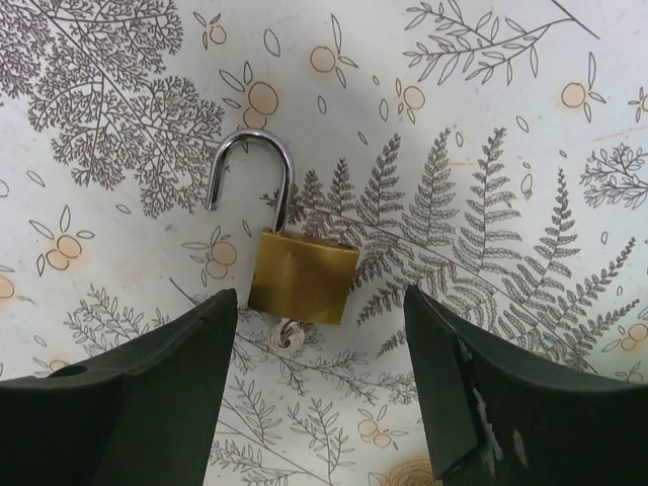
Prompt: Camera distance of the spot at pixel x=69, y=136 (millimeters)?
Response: around 141 millimeters

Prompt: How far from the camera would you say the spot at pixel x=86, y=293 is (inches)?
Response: around 6.3 inches

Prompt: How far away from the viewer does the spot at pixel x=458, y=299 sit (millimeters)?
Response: around 163 millimeters

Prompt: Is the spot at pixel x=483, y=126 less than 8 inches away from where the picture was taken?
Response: yes

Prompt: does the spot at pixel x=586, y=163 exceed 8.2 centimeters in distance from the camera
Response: yes

